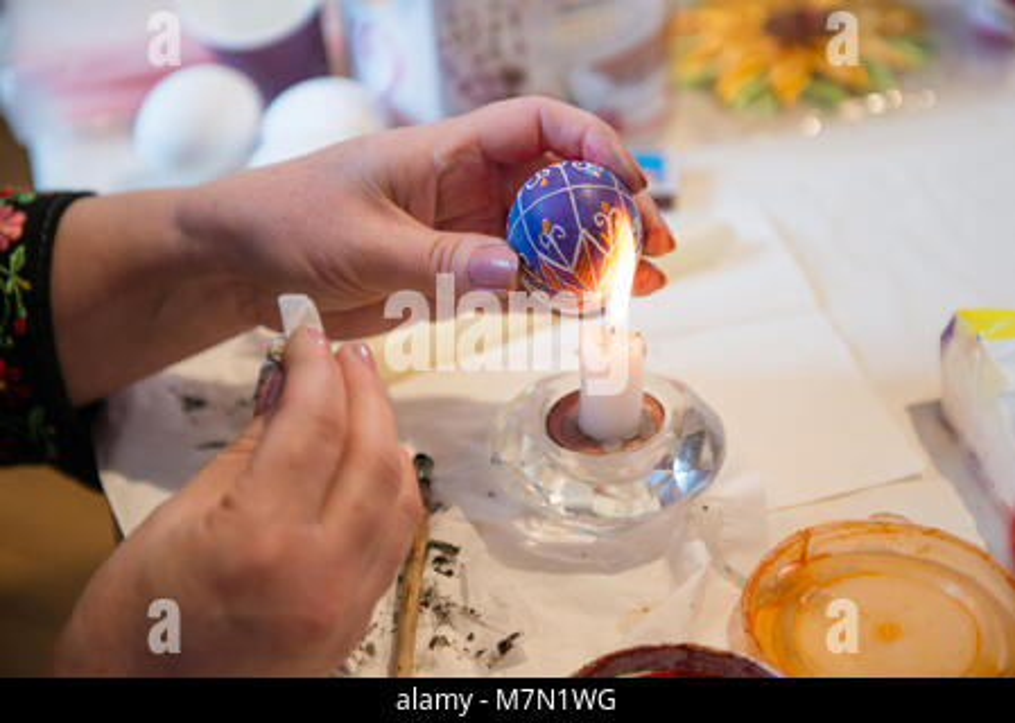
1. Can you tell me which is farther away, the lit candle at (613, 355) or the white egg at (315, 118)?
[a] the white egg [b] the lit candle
a
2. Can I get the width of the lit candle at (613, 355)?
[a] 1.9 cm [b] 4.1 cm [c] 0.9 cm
a
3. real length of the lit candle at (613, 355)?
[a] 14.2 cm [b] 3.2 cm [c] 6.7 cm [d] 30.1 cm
c
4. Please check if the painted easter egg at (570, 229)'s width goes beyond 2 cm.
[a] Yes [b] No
a
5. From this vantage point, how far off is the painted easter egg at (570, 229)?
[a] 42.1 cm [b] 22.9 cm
a
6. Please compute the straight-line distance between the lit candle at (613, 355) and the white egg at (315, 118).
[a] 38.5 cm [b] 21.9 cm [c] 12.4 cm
b
